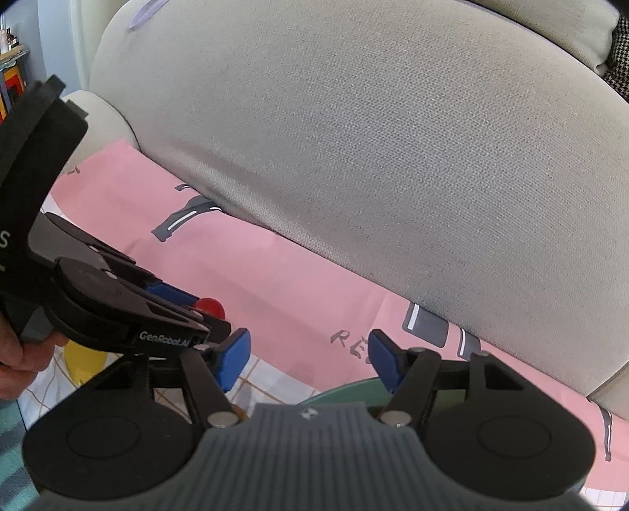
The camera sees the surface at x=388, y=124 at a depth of 214 millimeters.
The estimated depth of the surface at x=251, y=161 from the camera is 282 millimeters.
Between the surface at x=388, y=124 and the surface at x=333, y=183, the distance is 73 millimeters.
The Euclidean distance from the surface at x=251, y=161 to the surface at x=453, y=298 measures 239 millimeters.
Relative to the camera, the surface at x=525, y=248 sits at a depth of 203 millimeters.
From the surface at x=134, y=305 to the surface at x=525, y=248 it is 273 millimeters.
